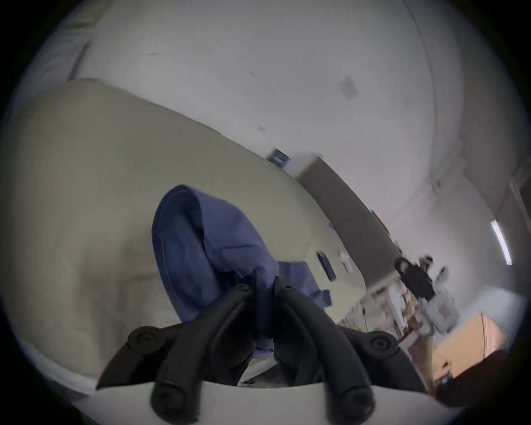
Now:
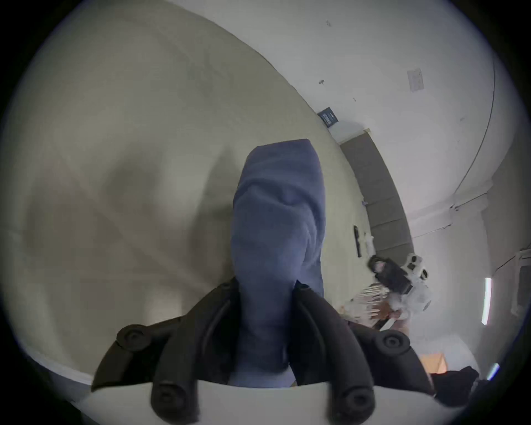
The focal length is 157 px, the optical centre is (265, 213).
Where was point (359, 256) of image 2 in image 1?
[331, 279]
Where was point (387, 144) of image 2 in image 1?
[344, 159]
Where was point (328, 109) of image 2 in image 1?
[276, 150]
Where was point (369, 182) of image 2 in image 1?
[332, 204]
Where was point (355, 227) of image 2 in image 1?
[319, 252]
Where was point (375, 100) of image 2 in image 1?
[316, 125]
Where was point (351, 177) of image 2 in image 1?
[312, 207]
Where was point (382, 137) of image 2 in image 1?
[336, 155]
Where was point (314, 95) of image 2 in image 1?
[259, 143]
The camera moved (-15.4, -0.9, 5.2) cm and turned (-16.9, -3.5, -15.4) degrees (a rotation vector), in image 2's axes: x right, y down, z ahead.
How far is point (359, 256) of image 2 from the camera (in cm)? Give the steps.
Same point in image 1: (331, 279)
Lens distortion: too large to triangulate
Estimated depth ≈ 60.8 cm
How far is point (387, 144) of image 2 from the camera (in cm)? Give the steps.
Same point in image 1: (344, 159)
Lens distortion: too large to triangulate
Estimated depth ≈ 125.0 cm
